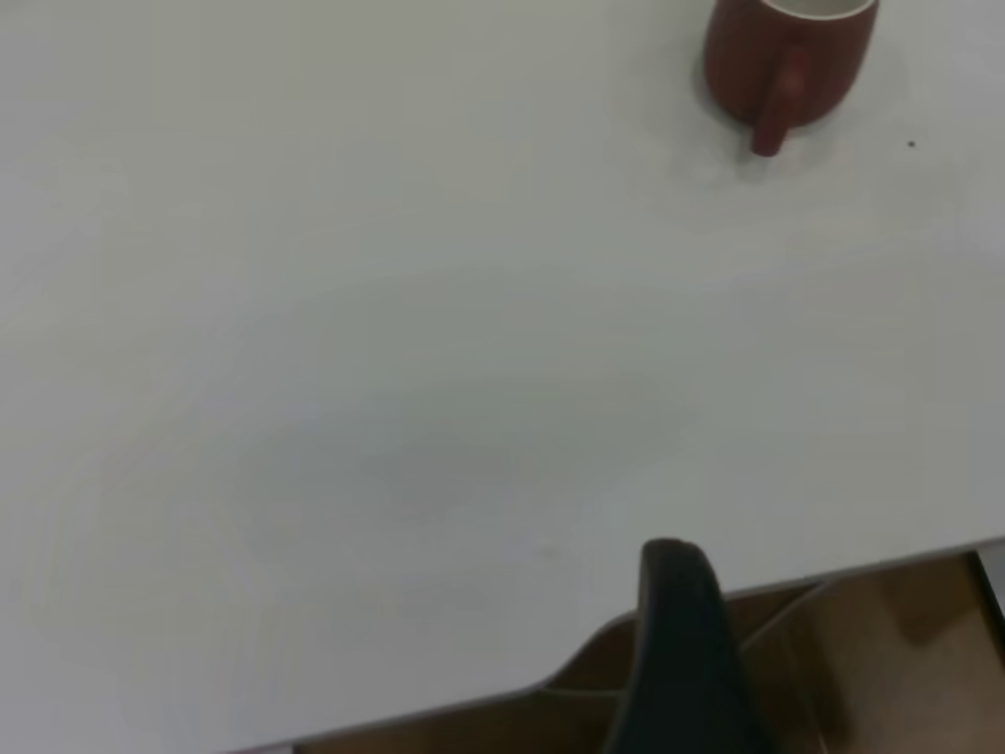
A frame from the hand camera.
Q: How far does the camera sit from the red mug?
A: Measured from the camera, the red mug is 0.523 meters away.
